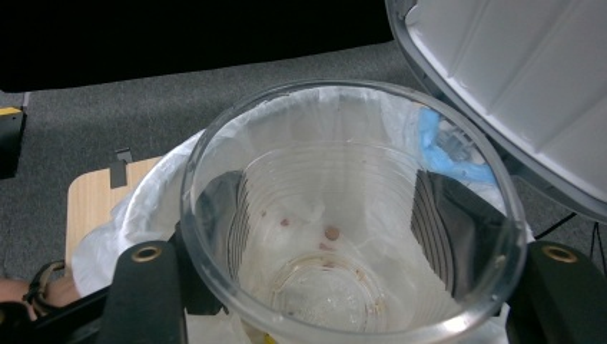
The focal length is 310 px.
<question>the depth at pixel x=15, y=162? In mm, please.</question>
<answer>1170 millimetres</answer>
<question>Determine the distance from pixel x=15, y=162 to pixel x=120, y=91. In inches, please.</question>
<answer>18.7 inches</answer>
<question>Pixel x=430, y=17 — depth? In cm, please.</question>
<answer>18.0 centimetres</answer>
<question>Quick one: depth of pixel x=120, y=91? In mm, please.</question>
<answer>1363 millimetres</answer>
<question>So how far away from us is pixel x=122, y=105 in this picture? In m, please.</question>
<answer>1.327 metres</answer>
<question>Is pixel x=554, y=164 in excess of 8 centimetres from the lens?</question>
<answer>yes</answer>
